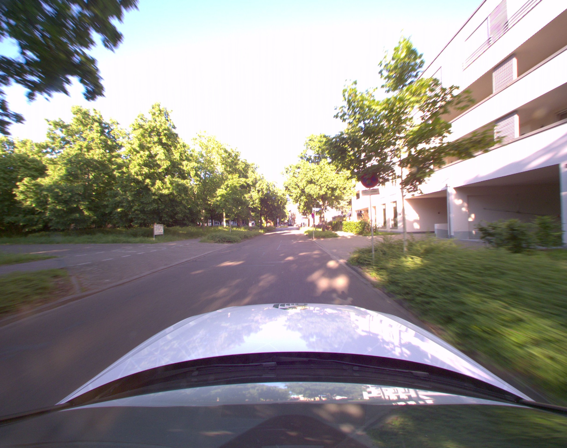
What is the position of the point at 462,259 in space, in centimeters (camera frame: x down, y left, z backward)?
(68, -334, -404)

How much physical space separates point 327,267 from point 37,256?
39.2 ft

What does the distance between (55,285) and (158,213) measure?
589 inches

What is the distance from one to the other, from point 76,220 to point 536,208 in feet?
120

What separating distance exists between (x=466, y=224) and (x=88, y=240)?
28.3 meters

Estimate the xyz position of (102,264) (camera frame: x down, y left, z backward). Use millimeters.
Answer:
(1569, 6978, -8012)

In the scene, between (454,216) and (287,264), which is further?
(454,216)

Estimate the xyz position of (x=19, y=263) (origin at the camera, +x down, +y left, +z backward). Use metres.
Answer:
(1.50, 10.17, -8.05)

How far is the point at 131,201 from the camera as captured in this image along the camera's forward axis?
17988 millimetres

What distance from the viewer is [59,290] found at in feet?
16.3

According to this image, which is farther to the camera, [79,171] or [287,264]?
[79,171]

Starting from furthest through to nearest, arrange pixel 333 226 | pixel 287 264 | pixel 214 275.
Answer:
1. pixel 333 226
2. pixel 287 264
3. pixel 214 275

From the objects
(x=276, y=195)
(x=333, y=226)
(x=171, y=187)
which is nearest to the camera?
(x=171, y=187)

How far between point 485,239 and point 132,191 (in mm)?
24292

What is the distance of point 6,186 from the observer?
20.1 m

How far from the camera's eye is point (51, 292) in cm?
481

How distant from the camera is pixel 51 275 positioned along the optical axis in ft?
18.7

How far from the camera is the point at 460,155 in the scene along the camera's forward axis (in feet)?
20.7

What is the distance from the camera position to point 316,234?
22.0 meters

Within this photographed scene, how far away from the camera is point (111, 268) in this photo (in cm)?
755

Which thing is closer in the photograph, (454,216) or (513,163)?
(513,163)

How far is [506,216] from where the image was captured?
14.9 meters

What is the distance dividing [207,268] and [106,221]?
801 inches
